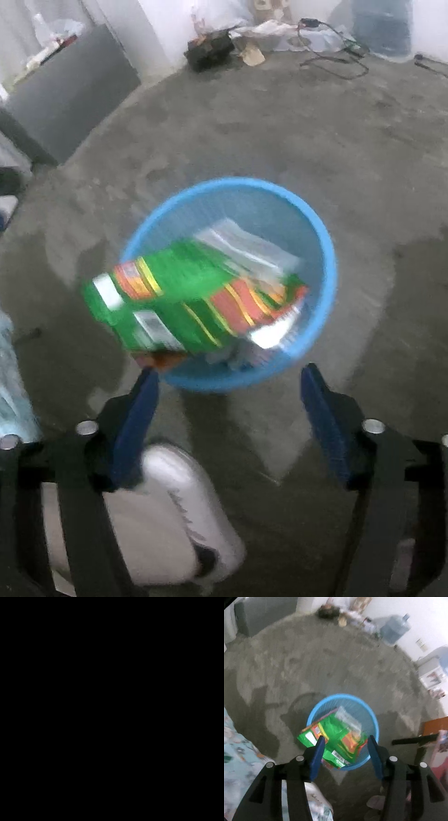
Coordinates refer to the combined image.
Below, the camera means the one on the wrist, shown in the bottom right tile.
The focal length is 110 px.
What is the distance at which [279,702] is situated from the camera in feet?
1.550

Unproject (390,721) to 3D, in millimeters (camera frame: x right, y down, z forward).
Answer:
(362, 82, 648)

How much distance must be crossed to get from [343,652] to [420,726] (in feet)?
3.105

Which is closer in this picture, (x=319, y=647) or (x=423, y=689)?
(x=319, y=647)

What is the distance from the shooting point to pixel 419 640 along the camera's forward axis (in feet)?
2.543

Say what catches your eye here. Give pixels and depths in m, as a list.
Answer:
- floor [314,669]: 0.574 m

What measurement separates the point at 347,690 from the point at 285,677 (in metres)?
0.357

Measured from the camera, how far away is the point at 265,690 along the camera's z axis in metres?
0.460

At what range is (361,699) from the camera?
61.8cm

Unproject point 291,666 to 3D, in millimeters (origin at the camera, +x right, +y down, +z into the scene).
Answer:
(-255, -243, 539)

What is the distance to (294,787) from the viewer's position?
1.75 inches

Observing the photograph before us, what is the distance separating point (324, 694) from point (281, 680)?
24.8cm

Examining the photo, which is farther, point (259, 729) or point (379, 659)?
point (379, 659)

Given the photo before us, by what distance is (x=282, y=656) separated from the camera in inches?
21.01

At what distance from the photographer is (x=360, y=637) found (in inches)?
31.23

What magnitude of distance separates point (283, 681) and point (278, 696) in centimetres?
8.9

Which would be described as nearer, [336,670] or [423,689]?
[336,670]

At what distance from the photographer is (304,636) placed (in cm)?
62.0
